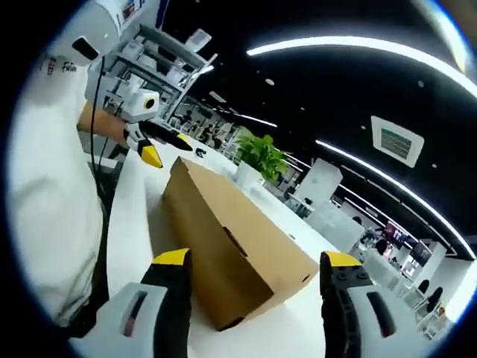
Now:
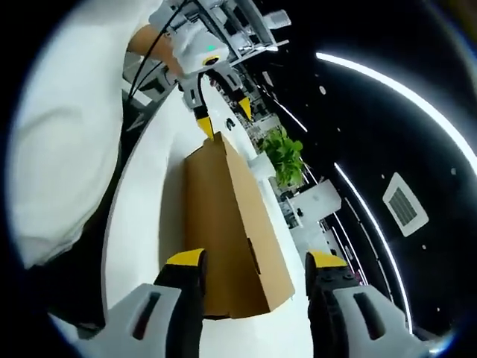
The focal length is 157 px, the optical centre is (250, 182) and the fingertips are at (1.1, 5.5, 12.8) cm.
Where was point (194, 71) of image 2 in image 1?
[138, 114]
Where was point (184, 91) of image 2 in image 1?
[129, 134]
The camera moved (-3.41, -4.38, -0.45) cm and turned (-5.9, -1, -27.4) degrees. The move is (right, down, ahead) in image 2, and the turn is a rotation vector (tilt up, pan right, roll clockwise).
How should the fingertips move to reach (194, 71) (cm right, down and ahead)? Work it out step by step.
In image 1: (138, 114)
Lens distortion: too large to triangulate
Estimated depth ≈ 18.4 cm
Right of the camera ≈ -8.6 cm
Down from the camera ≈ -16.9 cm
From the fingertips = (right, down, depth) - fingertips = (-8.6, -16.9, 18.4) - (1.1, 5.5, 12.8) = (-9.7, -22.4, 5.6) cm
Between the fingers? no
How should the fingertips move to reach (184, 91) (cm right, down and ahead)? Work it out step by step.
In image 1: (129, 134)
Lens distortion: too large to triangulate
Estimated depth ≈ 21.3 cm
Right of the camera ≈ -11.0 cm
Down from the camera ≈ -15.1 cm
From the fingertips = (right, down, depth) - fingertips = (-11.0, -15.1, 21.3) - (1.1, 5.5, 12.8) = (-12.1, -20.6, 8.5) cm
Between the fingers? no
